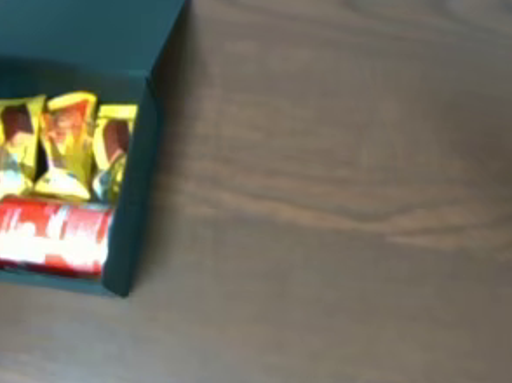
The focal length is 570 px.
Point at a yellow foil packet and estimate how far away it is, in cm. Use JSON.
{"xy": [68, 114], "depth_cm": 52.6}
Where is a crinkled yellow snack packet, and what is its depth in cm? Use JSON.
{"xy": [14, 150], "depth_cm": 51.3}
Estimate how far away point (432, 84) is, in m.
0.569
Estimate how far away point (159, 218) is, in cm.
52.1
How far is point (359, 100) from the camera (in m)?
0.564
